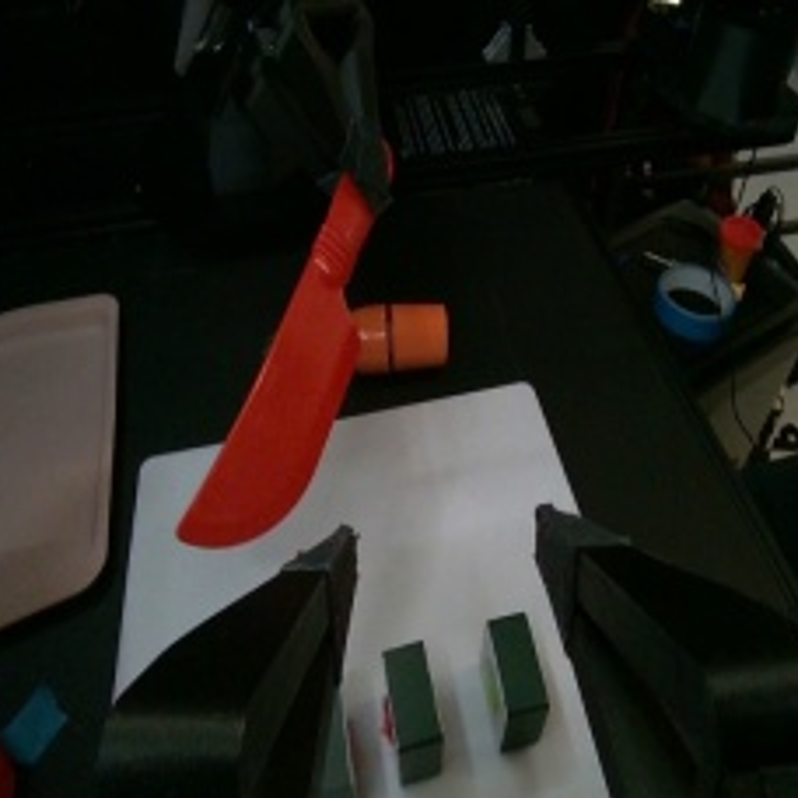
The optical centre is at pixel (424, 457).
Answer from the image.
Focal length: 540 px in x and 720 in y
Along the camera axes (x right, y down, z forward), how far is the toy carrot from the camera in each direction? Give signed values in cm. (-1.3, -5.6, 34.8)
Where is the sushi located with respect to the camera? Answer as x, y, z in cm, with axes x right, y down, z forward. (-0.4, 7.8, 22.8)
